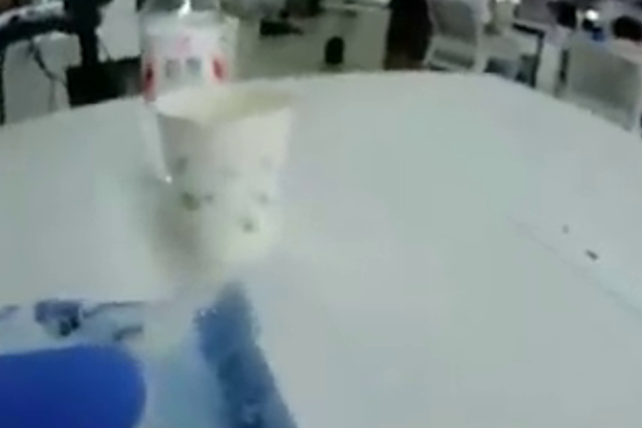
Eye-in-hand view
Q: I'm wondering whether the pale paper cup at (225,134) is less wide than 10cm.
(A) Yes (B) No
A: (A)
Q: Report the depth value at the pale paper cup at (225,134).
(A) 12.9cm (B) 19.2cm
A: (B)
